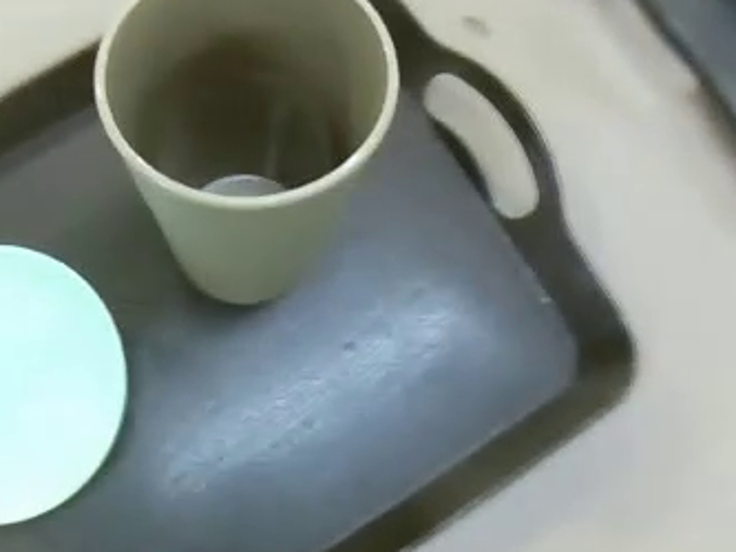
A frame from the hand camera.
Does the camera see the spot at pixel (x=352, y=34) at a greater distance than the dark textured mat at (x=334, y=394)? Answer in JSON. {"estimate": false}
